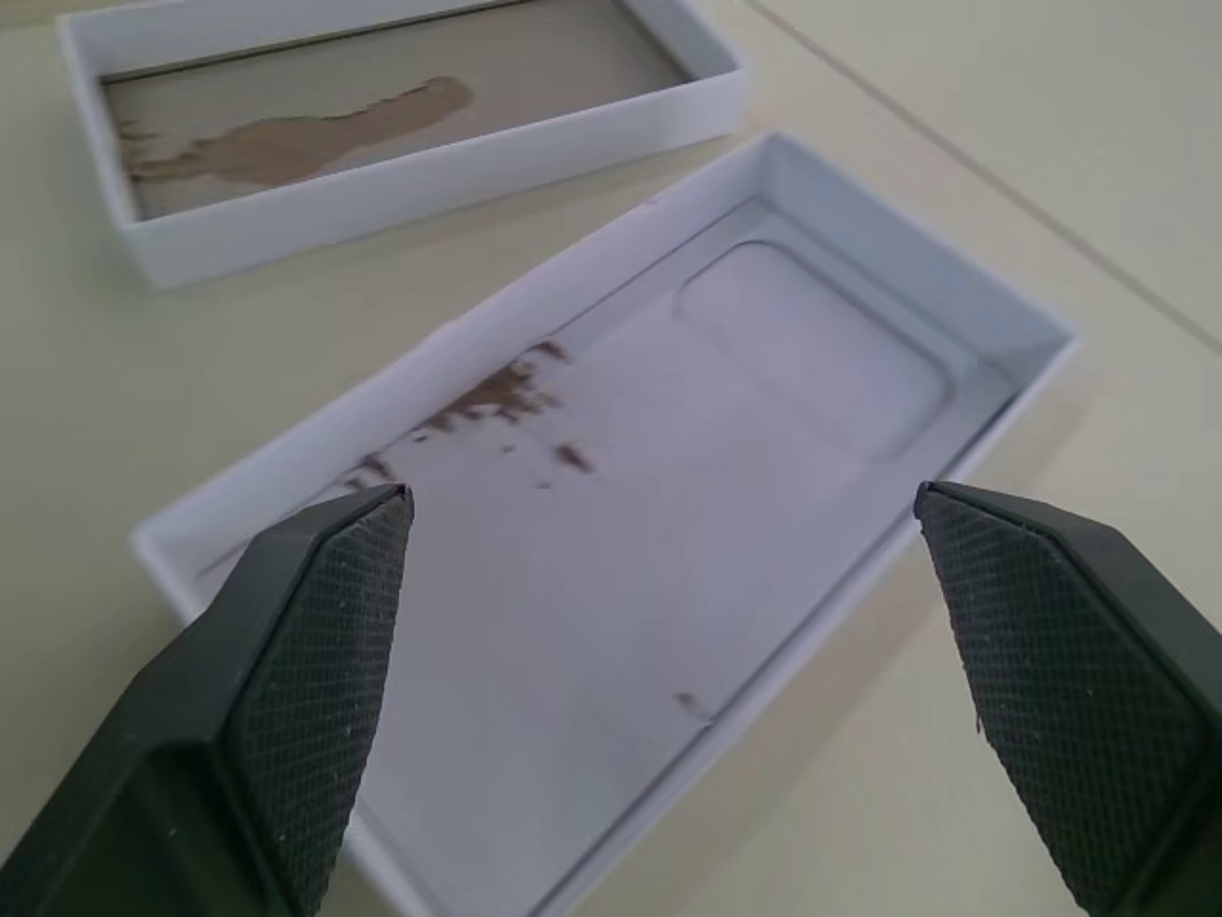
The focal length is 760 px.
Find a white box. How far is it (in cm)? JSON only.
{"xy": [669, 491], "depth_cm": 18.0}
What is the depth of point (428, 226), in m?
0.221
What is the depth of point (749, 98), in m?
0.267
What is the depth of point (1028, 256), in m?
0.236
